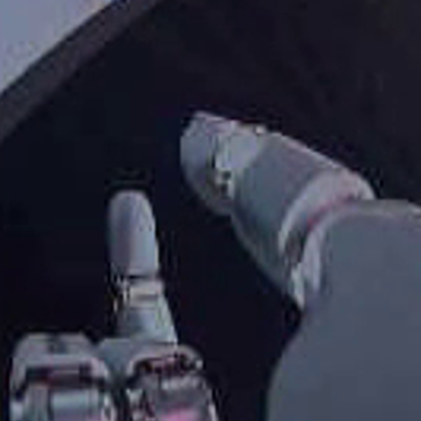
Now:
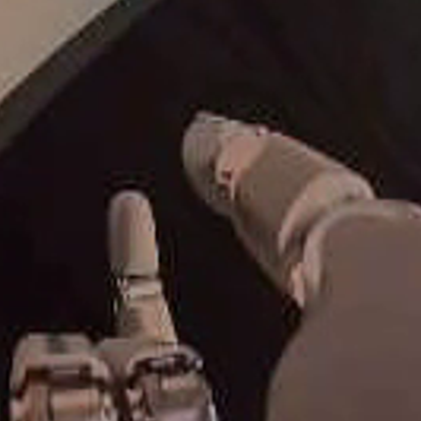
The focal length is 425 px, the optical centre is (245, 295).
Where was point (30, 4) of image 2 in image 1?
[10, 12]
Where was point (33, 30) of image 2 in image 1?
[14, 37]
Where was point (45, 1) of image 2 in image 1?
[27, 9]
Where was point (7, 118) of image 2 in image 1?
out of view
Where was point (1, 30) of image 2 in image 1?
out of view
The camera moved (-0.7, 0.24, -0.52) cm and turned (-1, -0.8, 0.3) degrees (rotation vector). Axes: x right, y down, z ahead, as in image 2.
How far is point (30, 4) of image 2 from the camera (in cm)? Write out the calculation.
Match in image 1: (10, 12)
Lens distortion: too large to triangulate
Depth ~ 19.8 cm
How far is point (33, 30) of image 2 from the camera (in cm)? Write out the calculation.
Match in image 1: (14, 37)
Lens distortion: too large to triangulate
Depth ~ 21.7 cm
